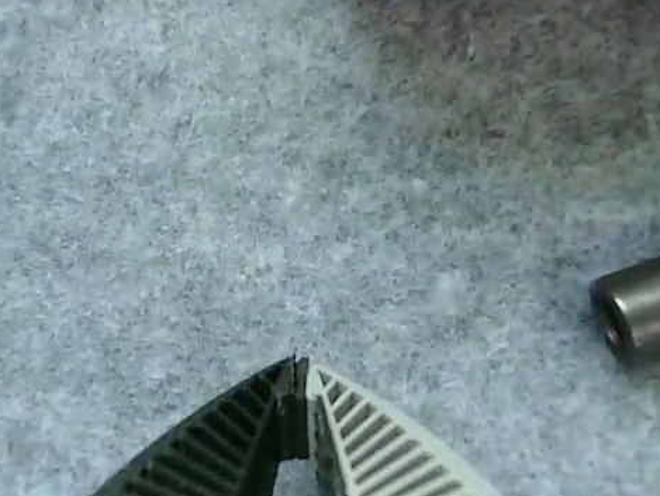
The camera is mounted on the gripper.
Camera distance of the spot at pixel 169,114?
About 14.3 centimetres
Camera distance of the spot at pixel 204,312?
About 13.7 centimetres
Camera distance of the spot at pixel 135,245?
About 14.1 centimetres
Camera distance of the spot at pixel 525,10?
About 13.3 centimetres
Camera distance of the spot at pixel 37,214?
About 14.5 centimetres
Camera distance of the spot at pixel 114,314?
About 14.0 centimetres
